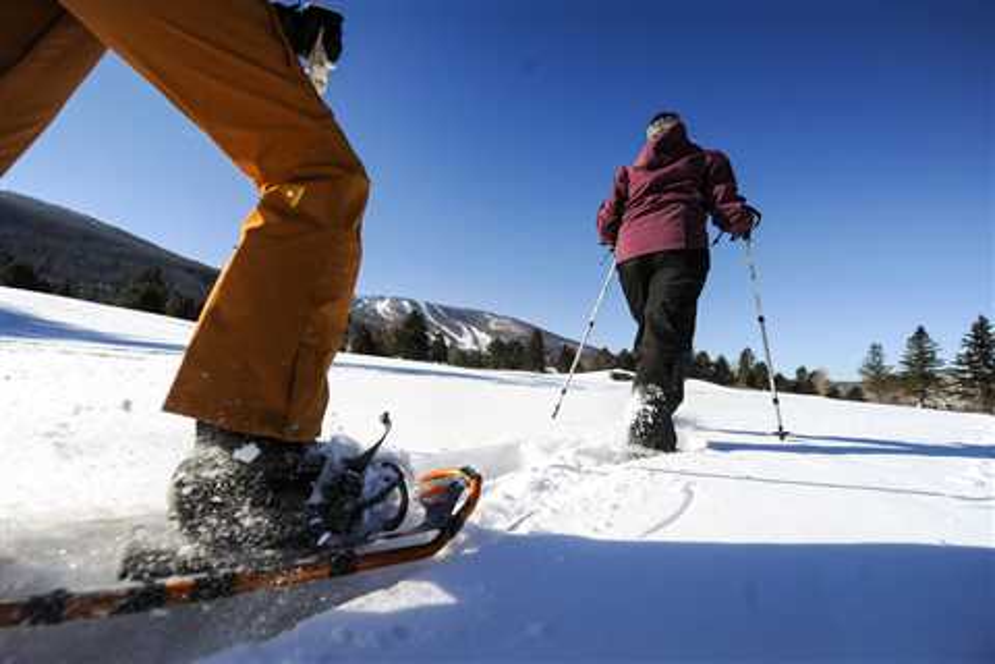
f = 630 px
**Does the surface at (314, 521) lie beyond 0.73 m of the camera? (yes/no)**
yes

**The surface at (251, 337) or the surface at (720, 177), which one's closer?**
the surface at (251, 337)

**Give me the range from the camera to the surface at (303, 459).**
1.37 m

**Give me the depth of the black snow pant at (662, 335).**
2.69 m

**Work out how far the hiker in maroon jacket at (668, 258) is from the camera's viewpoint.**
2.83 m

